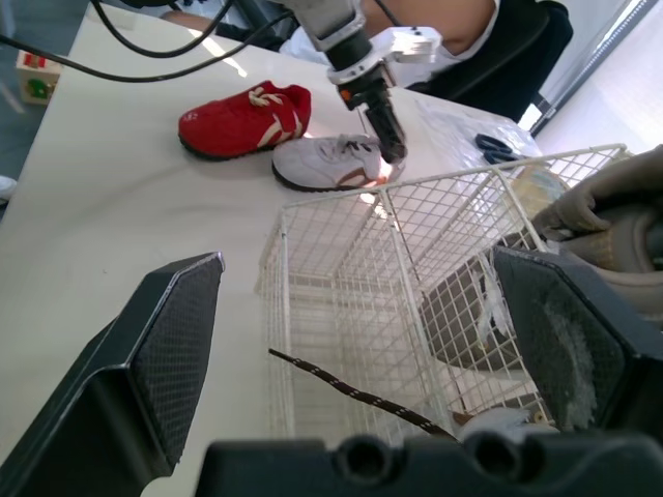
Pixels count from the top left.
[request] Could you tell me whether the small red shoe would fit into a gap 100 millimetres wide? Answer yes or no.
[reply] yes
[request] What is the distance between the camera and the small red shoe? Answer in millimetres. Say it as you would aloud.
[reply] four hundred fifty-one millimetres
